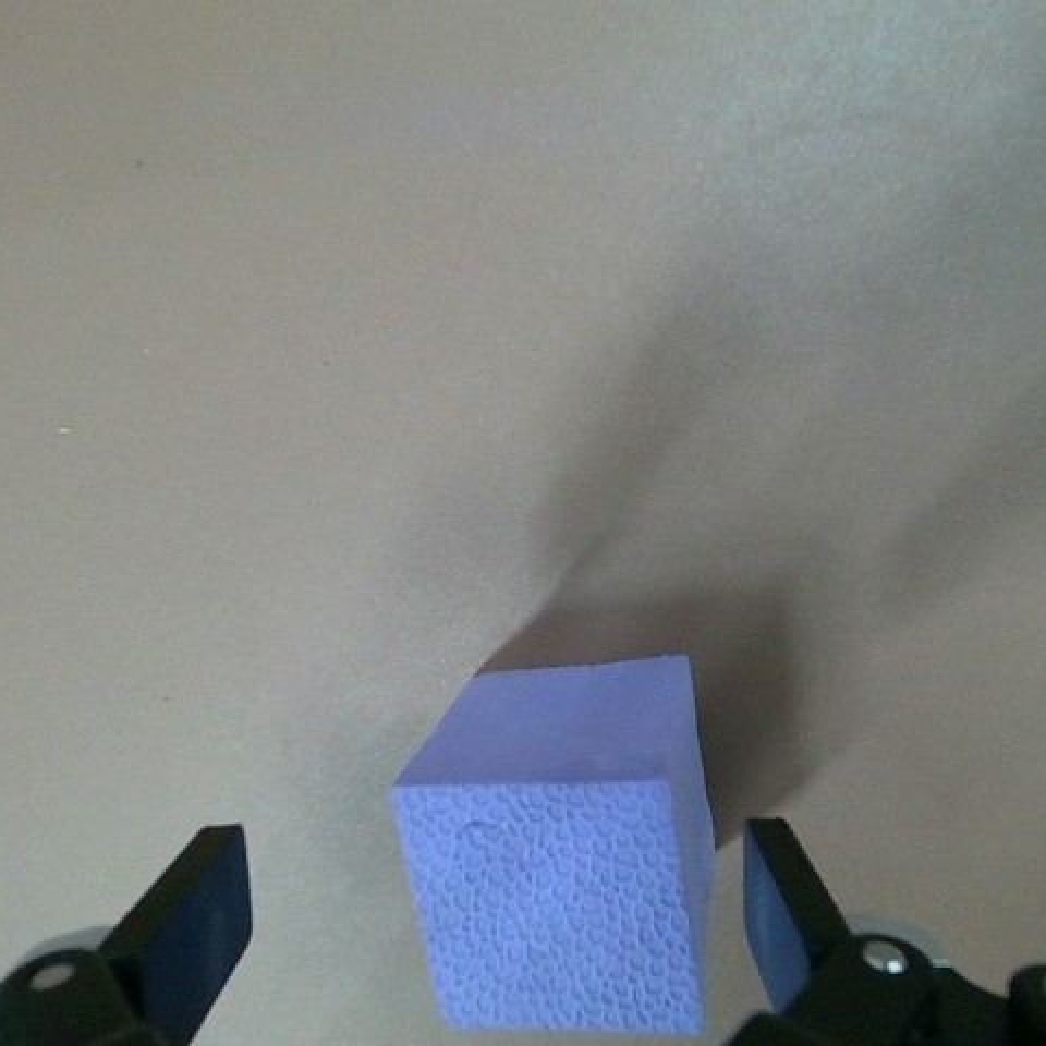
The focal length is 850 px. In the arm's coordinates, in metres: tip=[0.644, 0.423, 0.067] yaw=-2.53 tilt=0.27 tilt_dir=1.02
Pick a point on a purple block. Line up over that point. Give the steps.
Purple block: at (552, 807)
Spot straight below the gripper: (511, 808)
Gap right in the picture ≈ 0.009 m
Gap up in the picture ≈ 0.001 m
Picture right, in the arm's axes = (cos(yaw), sin(yaw)) = (cos(-2.53), sin(-2.53)) = (-0.819, -0.574)
Picture up, in the arm's axes = (-sin(yaw), cos(yaw)) = (0.574, -0.819)
Move = gap right × picture right + gap up × picture up = 0.009 × (-0.819, -0.574) + 0.001 × (0.574, -0.819) = (-0.007, -0.006) m
New position = tip + move = (0.644, 0.423) + (-0.007, -0.006) = (0.637, 0.417) m
Distance to move = √((-0.007)² + (-0.006)²) = 0.009 m
Lined up before moving (within 0.02 m)? 0.009 < 0.02, so yes
